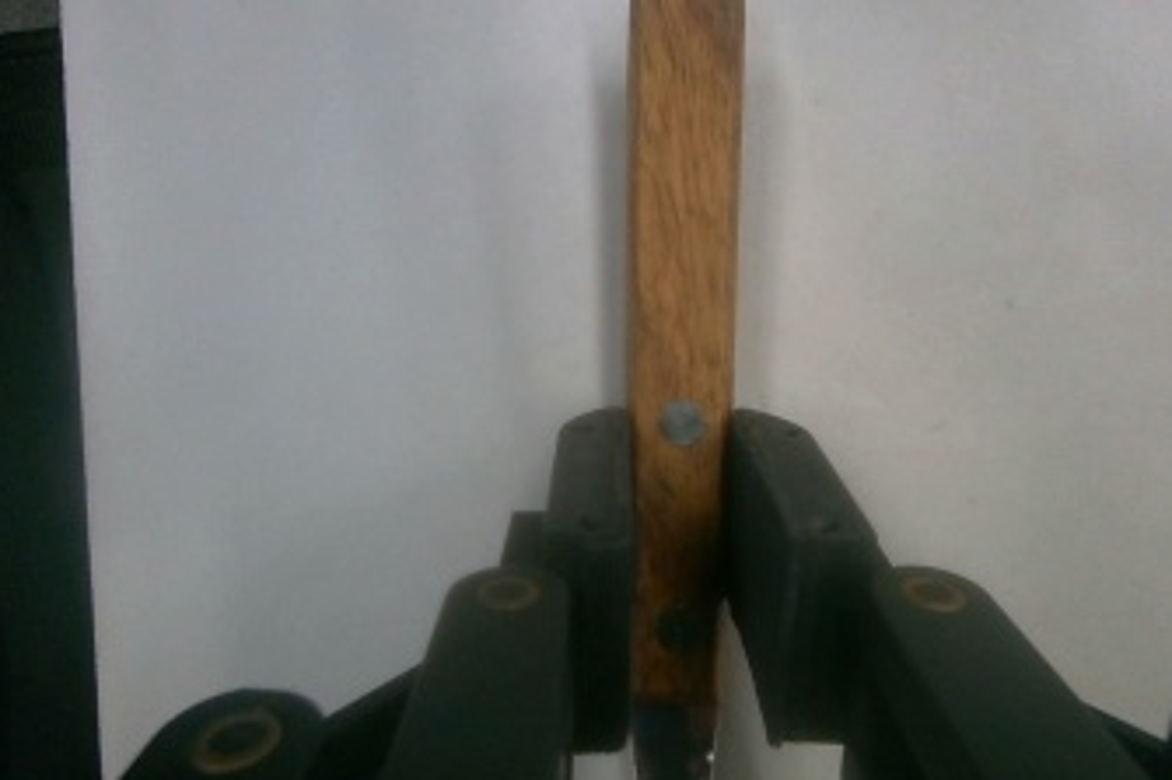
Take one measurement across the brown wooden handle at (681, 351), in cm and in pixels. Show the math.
Actual size ≈ 1.1 cm
Edges: (631, 351), (732, 351)
Size in the image = 732 − 631 = 101 px
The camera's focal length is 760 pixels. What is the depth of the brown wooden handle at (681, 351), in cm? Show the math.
Depth = focal length × actual size / size in the image = 760 × 1.1 / 101 = 8.3 cm
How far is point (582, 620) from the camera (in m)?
0.071
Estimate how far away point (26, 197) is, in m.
0.199
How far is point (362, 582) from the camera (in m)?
0.113
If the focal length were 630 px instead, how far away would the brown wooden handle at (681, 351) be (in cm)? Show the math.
Depth = focal length × actual size / size in the image = 630 × 1.1 / 101 = 6.9 cm
